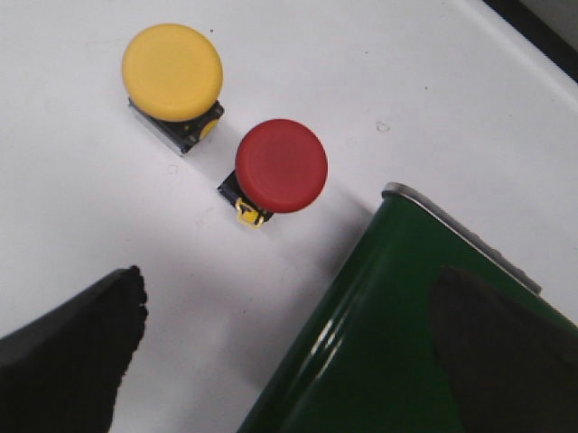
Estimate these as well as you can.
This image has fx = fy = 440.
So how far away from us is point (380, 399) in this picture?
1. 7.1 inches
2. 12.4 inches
1.
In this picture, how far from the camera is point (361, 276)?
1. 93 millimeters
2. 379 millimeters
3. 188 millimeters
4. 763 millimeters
3.
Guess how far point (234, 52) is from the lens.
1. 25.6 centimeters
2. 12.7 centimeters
1.
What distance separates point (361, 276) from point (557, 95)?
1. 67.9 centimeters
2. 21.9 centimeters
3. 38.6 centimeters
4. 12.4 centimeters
2.
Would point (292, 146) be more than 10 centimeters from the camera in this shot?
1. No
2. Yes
2.
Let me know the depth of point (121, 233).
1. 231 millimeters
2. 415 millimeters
1.
